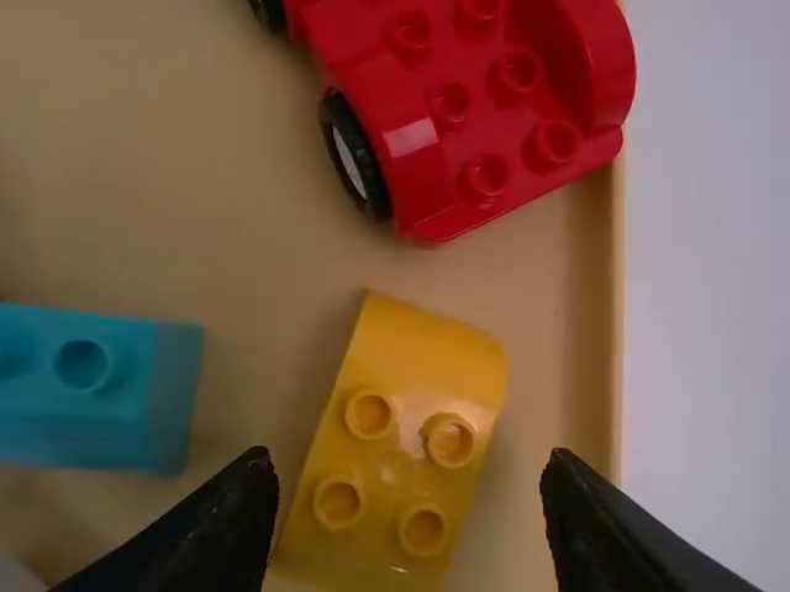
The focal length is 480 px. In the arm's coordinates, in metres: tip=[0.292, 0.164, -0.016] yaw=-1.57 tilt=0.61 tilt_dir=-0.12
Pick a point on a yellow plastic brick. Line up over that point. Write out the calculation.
Yellow plastic brick: pixel (395, 464)
Going straight down, the gripper lands at: (408, 475)
Error right in the image ≈ -0.003 m
Error up in the image ≈ 0.003 m
Image right, in the arm's axes = (cos(yaw), sin(yaw)) = (cos(-1.57), sin(-1.57)) = (0.001, -1.000)
Image up, in the arm's axes = (-sin(yaw), cos(yaw)) = (1.000, 0.001)
Move = error right · image right + error up · image up = -0.003 · (0.001, -1.000) + 0.003 · (1.000, 0.001) = (0.003, 0.003) m
New position = tip + move = (0.292, 0.164) + (0.003, 0.003) = (0.295, 0.167) m
Length of the move = √(0.003² + 0.003²) = 0.004 m
Lined up to begin with (within 0.02 m)? 0.004 < 0.02, so yes
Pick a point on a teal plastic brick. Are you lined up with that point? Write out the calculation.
Teal plastic brick: pixel (104, 389)
Going straight down, the gripper lands at: (408, 475)
Error right in the image ≈ -0.050 m
Error up in the image ≈ 0.018 m
Image right, in the arm's axes = (cos(yaw), sin(yaw)) = (cos(-1.57), sin(-1.57)) = (0.001, -1.000)
Image up, in the arm's axes = (-sin(yaw), cos(yaw)) = (1.000, 0.001)
Move = error right · image right + error up · image up = -0.050 · (0.001, -1.000) + 0.018 · (1.000, 0.001) = (0.018, 0.050) m
New position = tip + move = (0.292, 0.164) + (0.018, 0.050) = (0.310, 0.214) m
Length of the move = √(0.018² + 0.050²) = 0.053 m
Lined up (within 0.02 m)? 0.053 ≥ 0.02, so no
